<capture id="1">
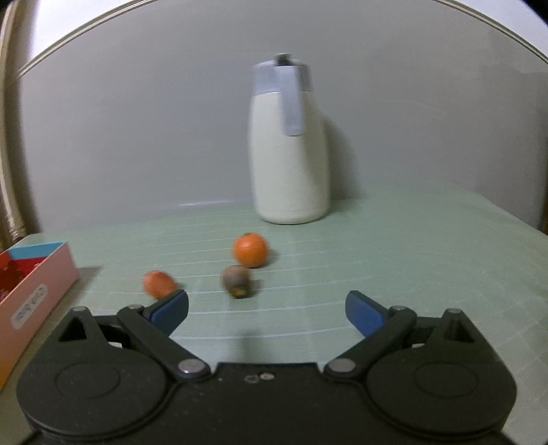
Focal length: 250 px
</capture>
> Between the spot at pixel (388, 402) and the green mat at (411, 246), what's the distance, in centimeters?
30.4 cm
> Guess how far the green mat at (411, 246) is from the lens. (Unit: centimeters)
29.6 cm
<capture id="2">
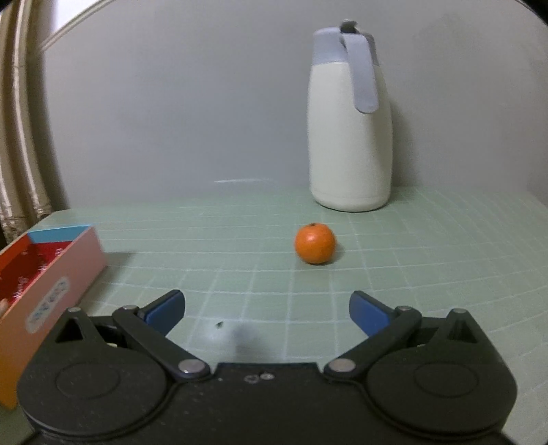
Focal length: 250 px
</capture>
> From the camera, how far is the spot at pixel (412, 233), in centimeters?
27.9 cm
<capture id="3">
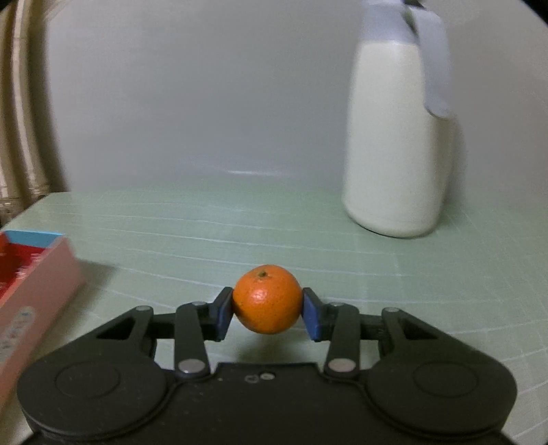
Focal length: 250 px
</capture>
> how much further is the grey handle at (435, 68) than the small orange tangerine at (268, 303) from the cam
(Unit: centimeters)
2.2 cm
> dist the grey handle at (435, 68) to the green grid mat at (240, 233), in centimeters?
25.6 cm
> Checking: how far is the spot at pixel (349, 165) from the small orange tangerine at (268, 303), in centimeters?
22.1 cm
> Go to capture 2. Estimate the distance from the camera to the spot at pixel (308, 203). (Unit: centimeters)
39.6 cm
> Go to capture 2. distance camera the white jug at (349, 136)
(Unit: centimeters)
29.6 cm
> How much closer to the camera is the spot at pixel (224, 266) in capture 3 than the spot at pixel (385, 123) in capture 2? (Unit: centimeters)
5.5 cm
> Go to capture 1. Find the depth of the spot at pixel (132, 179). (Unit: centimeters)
51.8 cm
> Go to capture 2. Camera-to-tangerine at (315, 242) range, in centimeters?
23.6 cm
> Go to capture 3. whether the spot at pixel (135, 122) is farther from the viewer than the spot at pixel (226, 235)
Yes
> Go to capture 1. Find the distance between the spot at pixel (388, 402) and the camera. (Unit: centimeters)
4.0 cm
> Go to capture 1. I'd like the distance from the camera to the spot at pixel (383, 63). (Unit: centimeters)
40.9 cm
